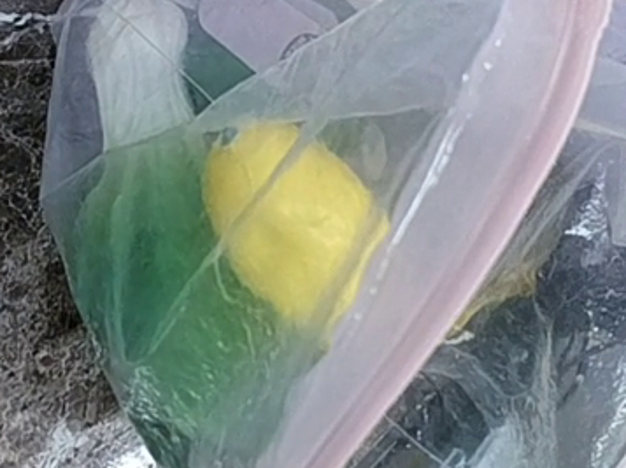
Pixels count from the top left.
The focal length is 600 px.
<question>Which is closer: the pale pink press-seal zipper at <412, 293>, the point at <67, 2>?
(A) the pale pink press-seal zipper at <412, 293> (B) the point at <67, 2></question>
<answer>A</answer>
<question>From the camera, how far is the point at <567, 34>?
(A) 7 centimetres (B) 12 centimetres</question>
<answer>A</answer>
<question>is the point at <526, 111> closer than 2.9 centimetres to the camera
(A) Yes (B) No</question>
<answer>B</answer>
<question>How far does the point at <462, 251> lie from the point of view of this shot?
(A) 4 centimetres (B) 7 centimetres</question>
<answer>B</answer>
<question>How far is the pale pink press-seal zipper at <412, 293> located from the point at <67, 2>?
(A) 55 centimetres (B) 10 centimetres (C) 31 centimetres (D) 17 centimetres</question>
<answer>C</answer>
